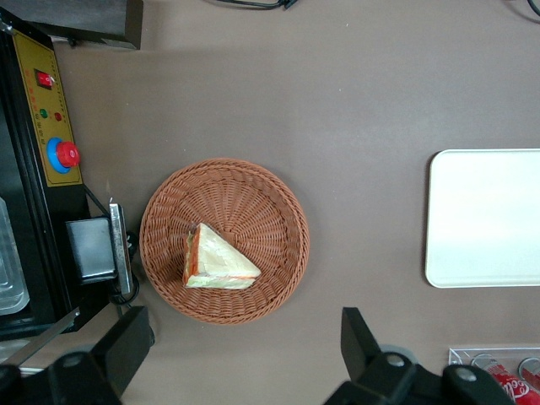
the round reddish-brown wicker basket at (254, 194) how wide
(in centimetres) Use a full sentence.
In reality, the round reddish-brown wicker basket at (254, 194) is 29 cm wide.

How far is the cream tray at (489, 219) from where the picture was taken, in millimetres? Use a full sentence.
The camera is separated from the cream tray at (489, 219) by 623 mm.

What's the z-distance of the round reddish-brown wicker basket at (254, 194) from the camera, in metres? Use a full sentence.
The depth of the round reddish-brown wicker basket at (254, 194) is 0.59 m.

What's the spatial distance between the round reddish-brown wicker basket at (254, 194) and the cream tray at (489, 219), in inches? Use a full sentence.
The distance separating the round reddish-brown wicker basket at (254, 194) and the cream tray at (489, 219) is roughly 18 in.

